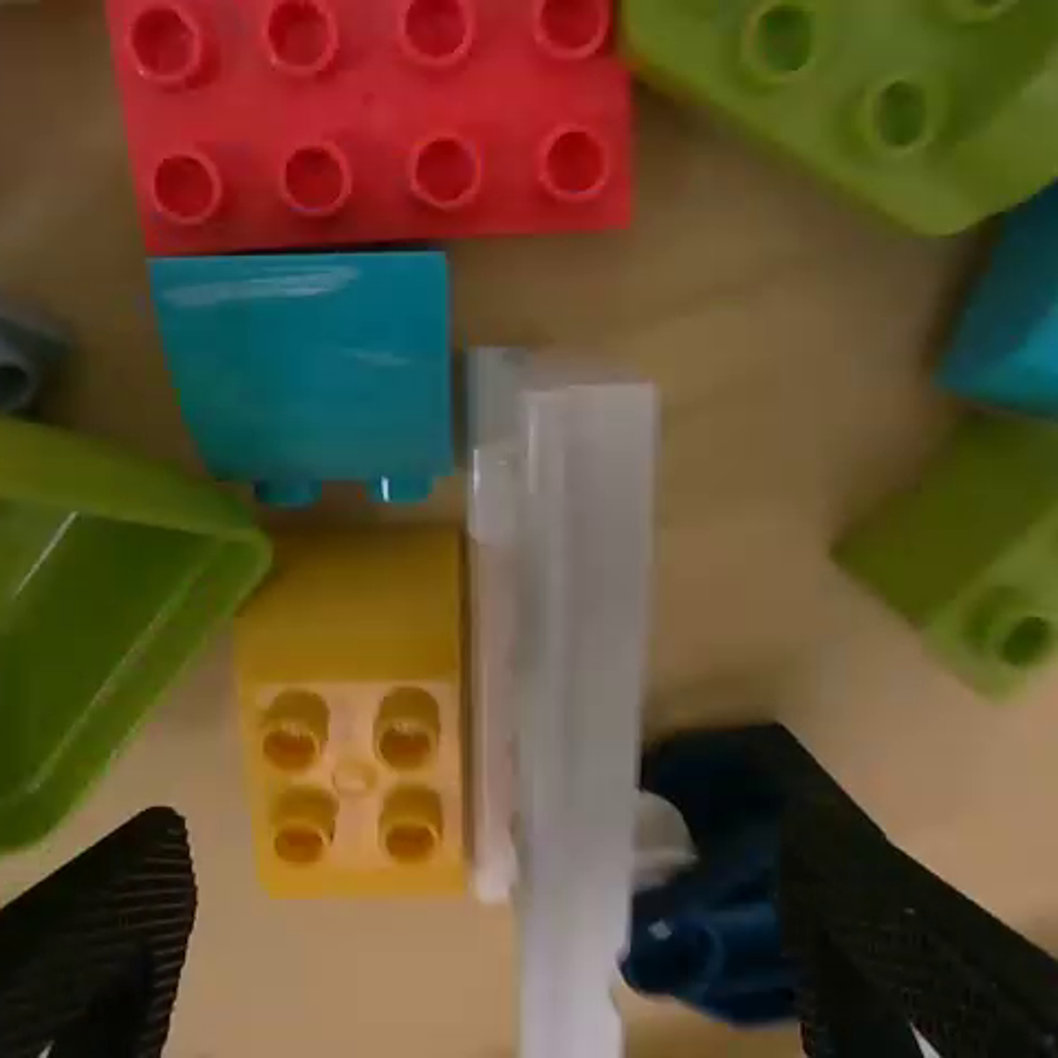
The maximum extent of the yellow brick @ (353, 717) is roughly 55 millimeters.
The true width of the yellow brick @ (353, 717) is 31 millimeters.
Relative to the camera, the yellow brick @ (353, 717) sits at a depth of 120 millimeters.
